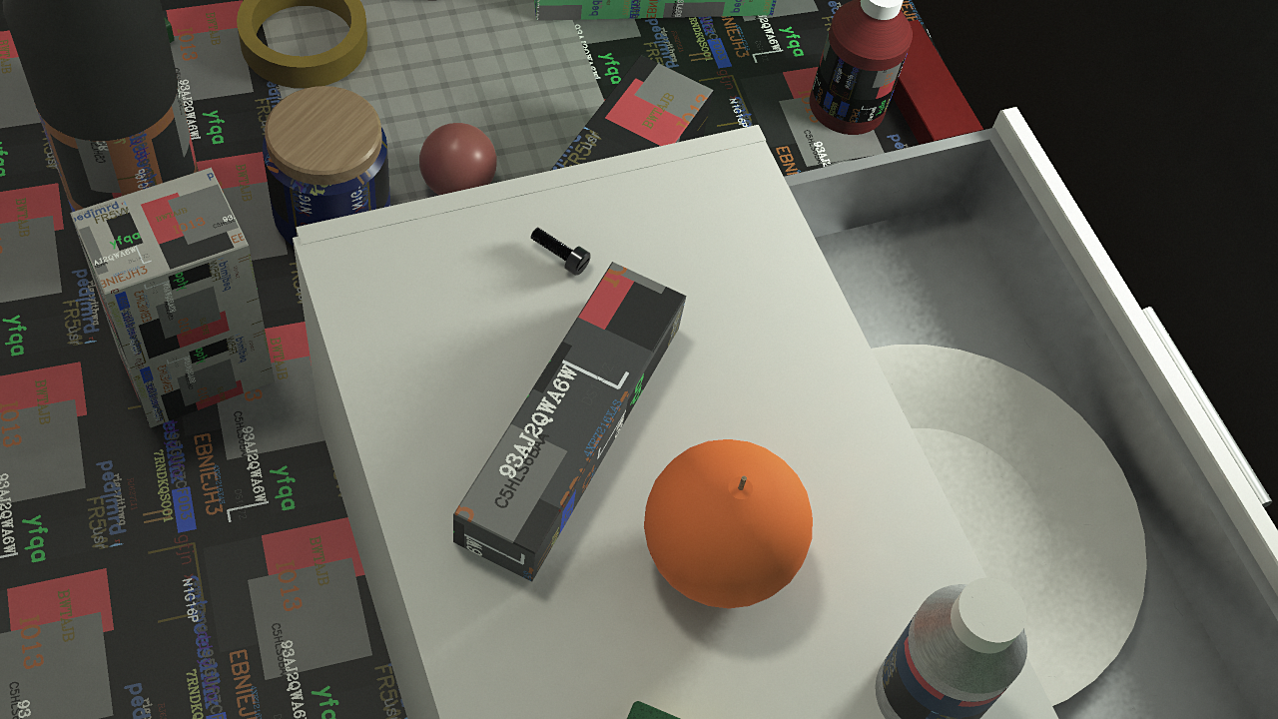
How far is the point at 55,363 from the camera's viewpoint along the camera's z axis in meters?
1.04

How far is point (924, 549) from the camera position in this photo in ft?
2.62

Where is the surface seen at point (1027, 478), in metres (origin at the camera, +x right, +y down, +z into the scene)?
(0.236, 0.073, 0.932)

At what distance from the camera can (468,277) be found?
2.810 ft

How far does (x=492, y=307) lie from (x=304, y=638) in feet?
0.86

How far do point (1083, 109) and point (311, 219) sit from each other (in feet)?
2.22

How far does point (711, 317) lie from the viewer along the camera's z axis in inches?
33.84

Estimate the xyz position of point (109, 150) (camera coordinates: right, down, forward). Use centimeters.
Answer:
(-33.0, -13.0, 95.6)

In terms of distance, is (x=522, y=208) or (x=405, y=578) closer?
(x=405, y=578)

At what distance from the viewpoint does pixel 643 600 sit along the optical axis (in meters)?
0.77

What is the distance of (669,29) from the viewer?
1.26 meters

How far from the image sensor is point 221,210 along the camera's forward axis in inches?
36.38

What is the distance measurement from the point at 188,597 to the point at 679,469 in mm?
391

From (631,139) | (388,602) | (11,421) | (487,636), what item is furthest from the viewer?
(631,139)

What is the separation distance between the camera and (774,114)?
48.14 inches

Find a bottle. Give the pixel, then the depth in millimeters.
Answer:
(956, 653), 673 millimeters

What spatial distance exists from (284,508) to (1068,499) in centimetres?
49.6

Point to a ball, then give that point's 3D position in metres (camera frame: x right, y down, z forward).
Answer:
(457, 159), at (-0.130, -0.143, 1.099)

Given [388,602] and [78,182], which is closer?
[388,602]
